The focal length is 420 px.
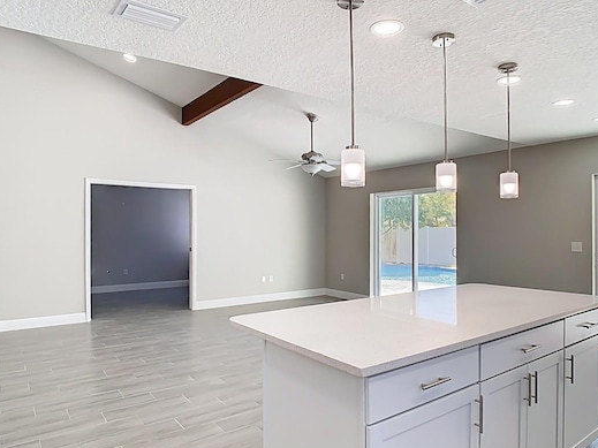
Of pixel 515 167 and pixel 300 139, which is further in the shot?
pixel 300 139

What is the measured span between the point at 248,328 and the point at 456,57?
2.18m

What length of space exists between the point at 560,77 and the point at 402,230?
449cm

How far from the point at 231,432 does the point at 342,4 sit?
2.66 m

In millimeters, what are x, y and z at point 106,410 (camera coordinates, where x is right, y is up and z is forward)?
(-1440, -1406, 3163)

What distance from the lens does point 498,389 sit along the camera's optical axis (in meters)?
1.77

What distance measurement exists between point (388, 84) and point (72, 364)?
158 inches

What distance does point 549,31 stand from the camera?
2335 millimetres

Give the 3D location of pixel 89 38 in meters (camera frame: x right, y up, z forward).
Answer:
(-1.20, 1.06, 2.50)

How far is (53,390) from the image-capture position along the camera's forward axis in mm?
3565

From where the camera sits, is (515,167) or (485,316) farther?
(515,167)

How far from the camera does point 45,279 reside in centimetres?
597

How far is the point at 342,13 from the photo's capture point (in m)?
2.20

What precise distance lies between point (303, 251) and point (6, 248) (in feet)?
15.8

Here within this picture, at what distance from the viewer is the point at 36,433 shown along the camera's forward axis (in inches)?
111

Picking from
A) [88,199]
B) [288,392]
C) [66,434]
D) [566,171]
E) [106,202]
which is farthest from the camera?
[106,202]

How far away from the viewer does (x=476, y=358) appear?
168 cm

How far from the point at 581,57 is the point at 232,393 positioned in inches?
139

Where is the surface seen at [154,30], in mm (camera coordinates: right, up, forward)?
(-788, 1063, 2387)

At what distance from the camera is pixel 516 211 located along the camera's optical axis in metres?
5.52

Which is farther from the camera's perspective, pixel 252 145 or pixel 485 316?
pixel 252 145

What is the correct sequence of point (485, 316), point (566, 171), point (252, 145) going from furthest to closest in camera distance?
point (252, 145) → point (566, 171) → point (485, 316)

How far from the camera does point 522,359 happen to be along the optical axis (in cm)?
189
